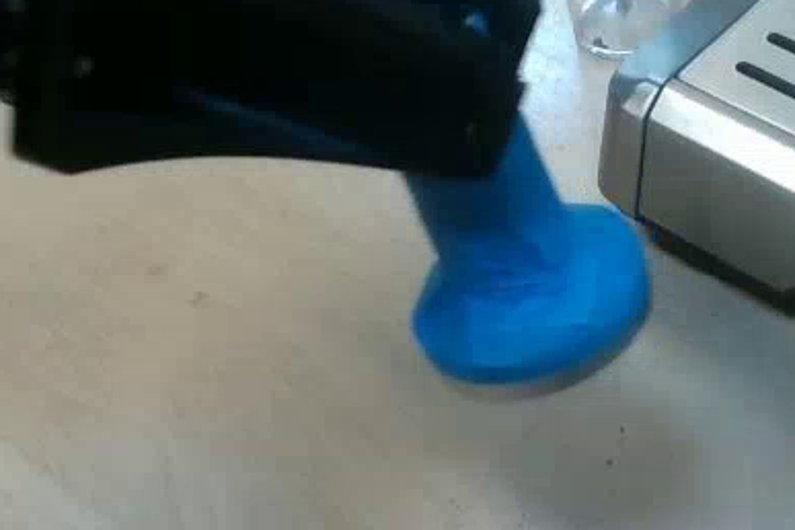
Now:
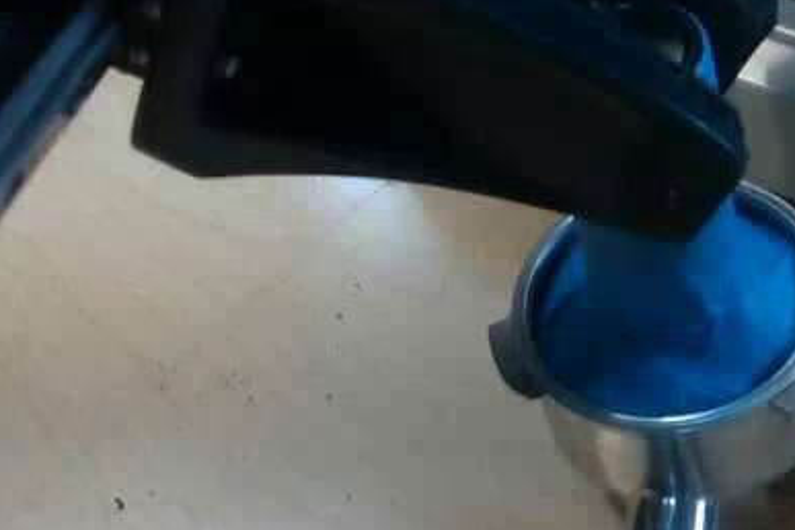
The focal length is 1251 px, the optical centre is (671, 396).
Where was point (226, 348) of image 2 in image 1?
[510, 486]
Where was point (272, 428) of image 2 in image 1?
out of view
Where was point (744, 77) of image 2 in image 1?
out of view
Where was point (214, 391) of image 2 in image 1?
out of view
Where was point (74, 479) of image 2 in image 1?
out of view
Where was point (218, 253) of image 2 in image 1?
hidden
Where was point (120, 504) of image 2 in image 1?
out of view
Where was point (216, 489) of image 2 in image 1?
out of view
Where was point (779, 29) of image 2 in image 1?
out of view
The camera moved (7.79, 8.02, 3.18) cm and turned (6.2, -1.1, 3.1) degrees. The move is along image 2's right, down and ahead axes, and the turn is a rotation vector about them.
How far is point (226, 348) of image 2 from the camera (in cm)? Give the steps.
In image 1: (510, 486)
Lens distortion: small
With the camera's turn undone = (510, 486) rotated by (-6.2, 1.1, -3.1) degrees = (541, 631)
Disparity in x = 541 − 226 = 315 px
Pixels from centre = 541 − 671 = -130 px
Depth = (focal length × move right − pixels from centre × move ahead) ÷ disparity = (1251 × 7.79 − (-130) × 3.18) ÷ 315 = (9745.29 − (-413.4)) ÷ 315 = 10158.69 ÷ 315 = 32.2 cm
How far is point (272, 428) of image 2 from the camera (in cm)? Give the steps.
In image 1: out of view, so can't triangulate
Estimated depth ≈ 30.6 cm
